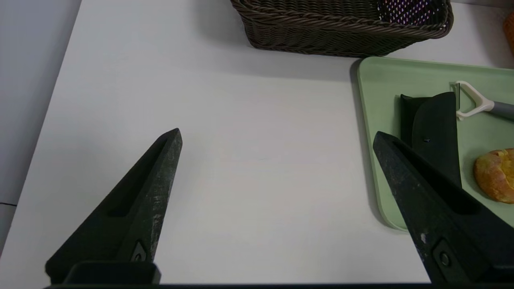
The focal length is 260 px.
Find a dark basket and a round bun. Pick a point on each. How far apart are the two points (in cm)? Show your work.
Dark basket: at (352, 28), depth ≈ 31.0 cm
Round bun: at (493, 169), depth ≈ 34.1 cm
Offset across the image ≈ 26.4 cm
Depth offset = 34.1 - 31.0 = 3.1 cm
Straight-line distance = √(offset across the image² + depth offset²) = √(26.4² + 3.1²) = 26.6 cm
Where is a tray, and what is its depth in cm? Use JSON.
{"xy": [391, 77], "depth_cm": 41.2}
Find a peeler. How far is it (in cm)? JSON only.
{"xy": [500, 108], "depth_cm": 40.0}
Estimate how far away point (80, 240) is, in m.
0.07
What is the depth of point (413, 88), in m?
0.41
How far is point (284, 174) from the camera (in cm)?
33.6
